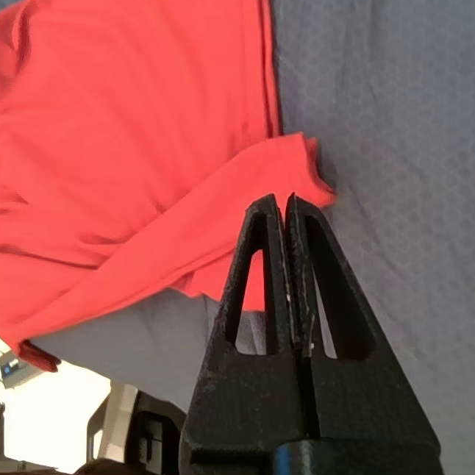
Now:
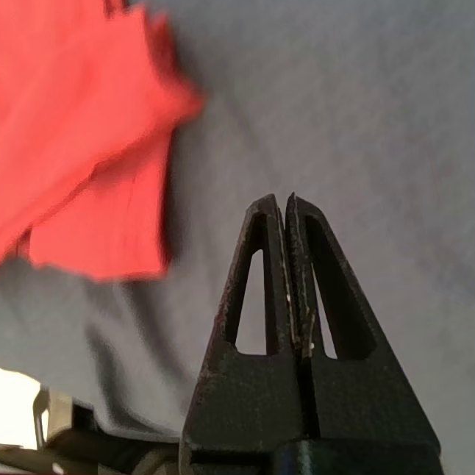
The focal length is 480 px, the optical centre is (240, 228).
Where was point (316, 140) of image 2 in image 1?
[414, 231]
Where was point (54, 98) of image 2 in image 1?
[234, 185]
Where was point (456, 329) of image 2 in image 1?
out of view
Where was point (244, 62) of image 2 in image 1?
[367, 173]
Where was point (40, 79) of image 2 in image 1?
[225, 171]
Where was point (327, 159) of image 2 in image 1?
[422, 244]
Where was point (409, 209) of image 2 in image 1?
out of view
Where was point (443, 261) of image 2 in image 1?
out of view
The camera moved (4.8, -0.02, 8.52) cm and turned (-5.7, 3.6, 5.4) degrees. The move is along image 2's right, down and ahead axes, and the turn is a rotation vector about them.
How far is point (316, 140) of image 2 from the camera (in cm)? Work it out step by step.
In image 1: (414, 231)
Lens distortion: small
Corrected for the turn = (414, 231) rotated by (5.7, -3.6, -5.4) degrees = (379, 169)
Parallax in x = 379 - 316 = 63 px
Pixels from centre = 379 - 240 = 139 px
Depth = (focal length * move right - pixels from centre * move ahead) / parallax = (480 * 4.8 - 139 * 8.52) / 63 = (2304 - 1184.28) / 63 = 1119.72 / 63 = 17.8 cm
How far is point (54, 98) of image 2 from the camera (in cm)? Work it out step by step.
In image 1: (234, 185)
Lens distortion: small
Corrected for the turn = (234, 185) rotated by (5.7, -3.6, -5.4) degrees = (197, 138)
Parallax in x = 197 - 54 = 143 px
Pixels from centre = 197 - 240 = -43 px
Depth = (focal length * move right - pixels from centre * move ahead) / parallax = (480 * 4.8 - (-43) * 8.52) / 143 = (2304 - (-366.36)) / 143 = 2670.36 / 143 = 18.7 cm
